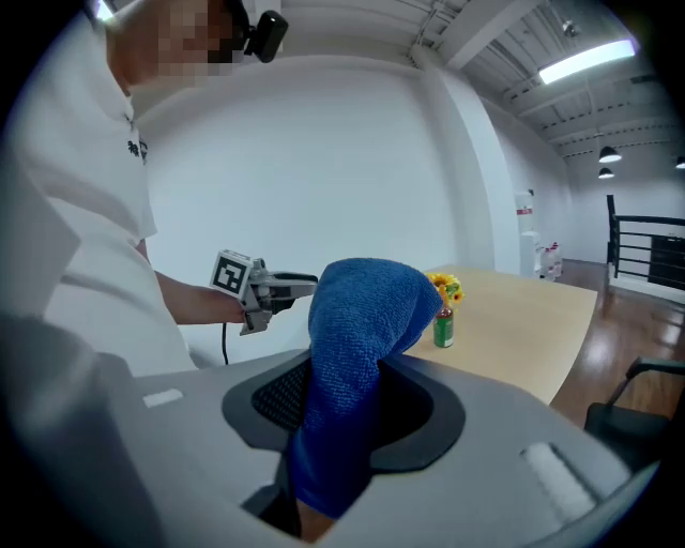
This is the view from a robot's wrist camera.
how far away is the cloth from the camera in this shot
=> The camera is 8.5 centimetres from the cloth.
